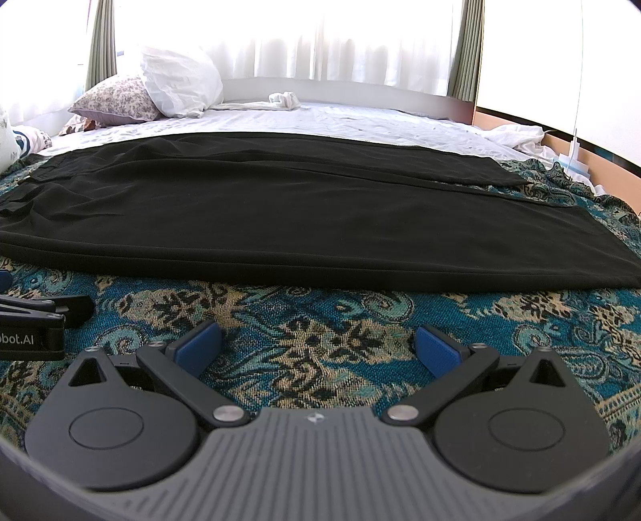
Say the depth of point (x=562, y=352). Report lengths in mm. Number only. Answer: 133
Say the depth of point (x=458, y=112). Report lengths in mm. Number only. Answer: 1547
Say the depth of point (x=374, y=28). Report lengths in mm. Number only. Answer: 1330
